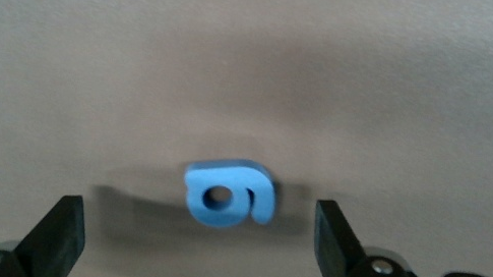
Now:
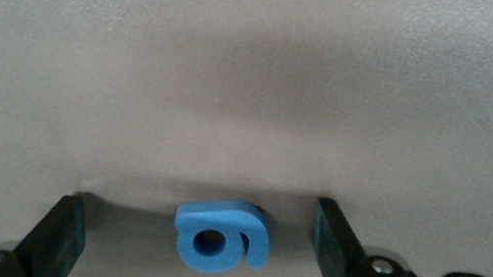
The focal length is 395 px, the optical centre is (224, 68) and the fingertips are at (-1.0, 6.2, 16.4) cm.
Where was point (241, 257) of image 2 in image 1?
[247, 211]
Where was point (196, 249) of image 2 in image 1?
[204, 204]
